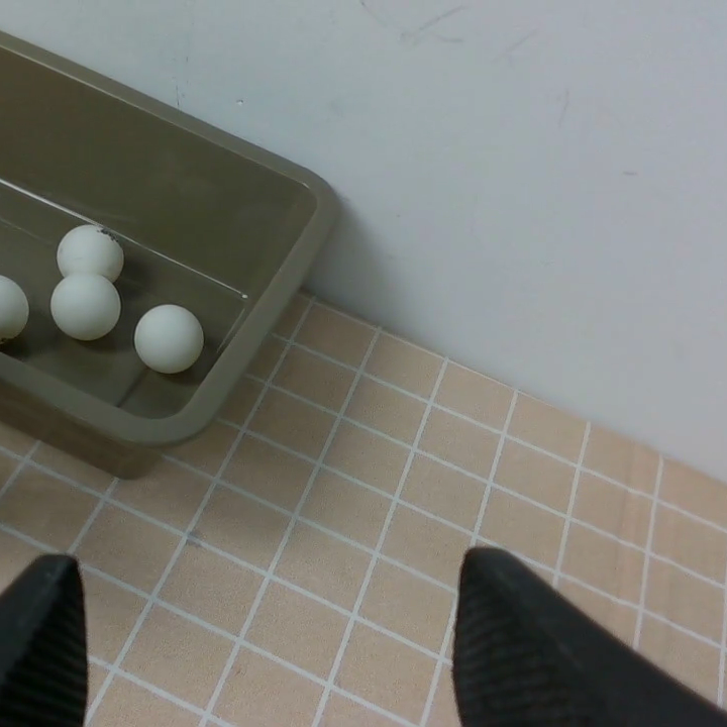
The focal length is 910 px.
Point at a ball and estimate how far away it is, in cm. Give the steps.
Pixel: (167, 334)
Edge pixels: (134, 338), (203, 338)
Span in the image = 203 − 134 = 69 px
Actual span ≈ 4.0 cm
Distance = focal length × actual span / span in the image = 910 × 4.0 / 69 = 52.8 cm
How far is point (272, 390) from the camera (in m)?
0.56
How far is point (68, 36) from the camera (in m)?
0.57
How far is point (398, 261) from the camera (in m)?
0.57
